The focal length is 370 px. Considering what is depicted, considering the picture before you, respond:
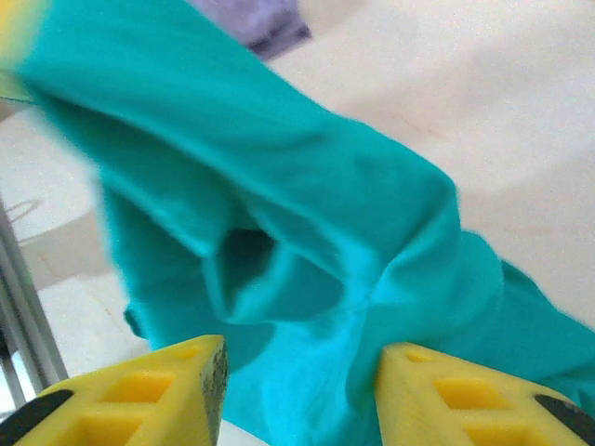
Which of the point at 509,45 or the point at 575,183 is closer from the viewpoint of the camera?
the point at 575,183

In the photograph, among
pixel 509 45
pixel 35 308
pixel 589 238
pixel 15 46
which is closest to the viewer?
pixel 15 46

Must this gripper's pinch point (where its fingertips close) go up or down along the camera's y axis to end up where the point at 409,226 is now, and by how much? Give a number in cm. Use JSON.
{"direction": "up", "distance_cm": 3.3}

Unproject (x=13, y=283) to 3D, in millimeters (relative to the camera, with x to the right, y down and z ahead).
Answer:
(-295, 64, 378)

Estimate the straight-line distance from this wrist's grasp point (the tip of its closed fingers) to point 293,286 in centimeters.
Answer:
3.3

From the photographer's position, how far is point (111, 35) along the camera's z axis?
71 millimetres

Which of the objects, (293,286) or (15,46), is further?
(293,286)

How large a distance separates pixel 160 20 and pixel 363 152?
0.174 ft

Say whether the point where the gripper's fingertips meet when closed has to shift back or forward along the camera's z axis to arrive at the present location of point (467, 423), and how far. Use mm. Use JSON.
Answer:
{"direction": "back", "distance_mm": 37}

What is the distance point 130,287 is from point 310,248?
0.227ft

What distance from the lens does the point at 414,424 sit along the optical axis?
0.06 meters

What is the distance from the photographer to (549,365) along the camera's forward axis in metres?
0.24

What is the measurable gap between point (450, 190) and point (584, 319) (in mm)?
261

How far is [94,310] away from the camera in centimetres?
34.7

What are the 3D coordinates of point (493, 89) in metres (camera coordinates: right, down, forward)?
(0.214, -0.145, 0.392)

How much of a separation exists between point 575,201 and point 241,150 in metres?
0.35

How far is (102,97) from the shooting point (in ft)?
0.23

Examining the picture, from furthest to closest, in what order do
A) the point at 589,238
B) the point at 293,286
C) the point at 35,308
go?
1. the point at 35,308
2. the point at 589,238
3. the point at 293,286

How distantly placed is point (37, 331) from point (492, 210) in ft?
1.44

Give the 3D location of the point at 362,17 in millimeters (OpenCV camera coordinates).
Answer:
(91, -281, 494)

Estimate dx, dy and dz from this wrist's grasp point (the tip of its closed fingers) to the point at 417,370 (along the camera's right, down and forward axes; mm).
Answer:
(23, -5, -22)

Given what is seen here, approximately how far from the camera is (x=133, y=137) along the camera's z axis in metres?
0.08

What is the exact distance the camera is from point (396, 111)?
0.40m

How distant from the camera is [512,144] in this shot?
355 mm

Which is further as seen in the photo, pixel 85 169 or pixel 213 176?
pixel 85 169

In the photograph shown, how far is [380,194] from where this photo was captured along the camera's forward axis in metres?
0.09

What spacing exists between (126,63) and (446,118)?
378 mm
